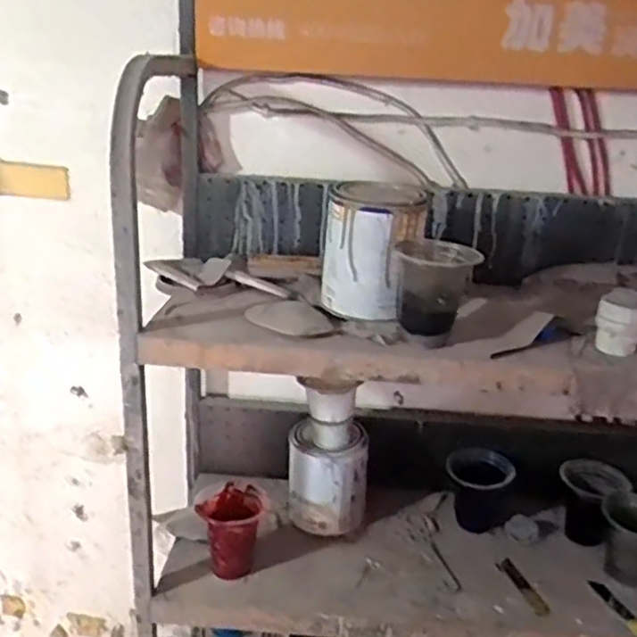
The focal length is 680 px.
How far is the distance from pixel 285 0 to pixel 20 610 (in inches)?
47.10

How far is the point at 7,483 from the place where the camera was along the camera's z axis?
1201 millimetres

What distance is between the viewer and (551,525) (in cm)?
100.1

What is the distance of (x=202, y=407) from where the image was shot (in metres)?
1.050

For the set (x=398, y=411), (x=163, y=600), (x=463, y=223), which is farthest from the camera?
(x=398, y=411)

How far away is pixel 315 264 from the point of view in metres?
0.909

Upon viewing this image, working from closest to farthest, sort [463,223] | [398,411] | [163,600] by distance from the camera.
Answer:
[163,600], [463,223], [398,411]

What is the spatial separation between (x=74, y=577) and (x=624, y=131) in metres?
1.193

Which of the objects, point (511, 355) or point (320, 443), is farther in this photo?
point (320, 443)

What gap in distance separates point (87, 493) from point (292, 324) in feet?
2.211

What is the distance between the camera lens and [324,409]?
2.971ft

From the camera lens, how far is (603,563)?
0.948 metres

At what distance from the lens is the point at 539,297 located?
904mm

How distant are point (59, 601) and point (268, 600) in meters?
0.671

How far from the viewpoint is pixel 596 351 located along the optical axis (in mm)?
722

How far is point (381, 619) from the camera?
0.812 meters

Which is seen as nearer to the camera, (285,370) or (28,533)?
(285,370)

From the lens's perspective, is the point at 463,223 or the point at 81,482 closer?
the point at 463,223

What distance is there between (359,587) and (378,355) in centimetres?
34.0

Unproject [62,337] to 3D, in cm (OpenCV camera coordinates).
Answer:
(-40.8, 3.1, 108.4)

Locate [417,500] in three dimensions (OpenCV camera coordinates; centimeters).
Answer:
(15.4, 28.4, 106.7)

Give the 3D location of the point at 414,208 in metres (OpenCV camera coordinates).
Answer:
(0.101, -0.116, 0.719)

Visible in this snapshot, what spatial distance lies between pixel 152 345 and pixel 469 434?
55.1 cm
